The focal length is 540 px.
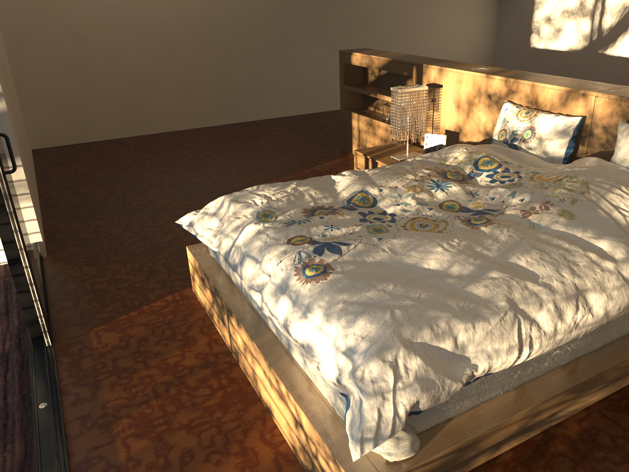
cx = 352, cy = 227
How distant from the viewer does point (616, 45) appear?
266 inches

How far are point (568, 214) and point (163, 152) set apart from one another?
4429 millimetres

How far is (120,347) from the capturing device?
251cm

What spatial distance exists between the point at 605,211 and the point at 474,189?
63cm

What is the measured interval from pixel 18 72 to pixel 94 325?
4.04m

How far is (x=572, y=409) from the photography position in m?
2.04

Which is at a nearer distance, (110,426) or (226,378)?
(110,426)

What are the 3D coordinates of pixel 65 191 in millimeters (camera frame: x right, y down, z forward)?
(-2389, -303, 4519)

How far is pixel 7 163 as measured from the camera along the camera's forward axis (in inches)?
103

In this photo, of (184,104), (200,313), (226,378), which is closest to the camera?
(226,378)

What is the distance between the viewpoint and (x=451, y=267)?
6.32 ft

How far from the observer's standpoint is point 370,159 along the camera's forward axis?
4.12m

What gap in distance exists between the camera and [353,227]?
7.41 feet

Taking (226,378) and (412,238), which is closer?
(412,238)

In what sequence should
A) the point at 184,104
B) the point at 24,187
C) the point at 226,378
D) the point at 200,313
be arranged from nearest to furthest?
the point at 226,378 < the point at 200,313 < the point at 24,187 < the point at 184,104

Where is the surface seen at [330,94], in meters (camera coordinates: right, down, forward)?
(-0.29, -1.80, 7.31)

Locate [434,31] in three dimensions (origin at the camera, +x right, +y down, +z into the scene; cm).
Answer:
(118, -282, 781)

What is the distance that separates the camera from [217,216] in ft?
8.40

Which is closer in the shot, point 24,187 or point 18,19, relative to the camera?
point 24,187

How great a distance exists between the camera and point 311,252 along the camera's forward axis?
6.69ft

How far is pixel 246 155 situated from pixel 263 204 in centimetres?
310

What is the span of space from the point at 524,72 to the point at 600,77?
13.3 ft

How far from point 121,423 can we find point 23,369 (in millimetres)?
634
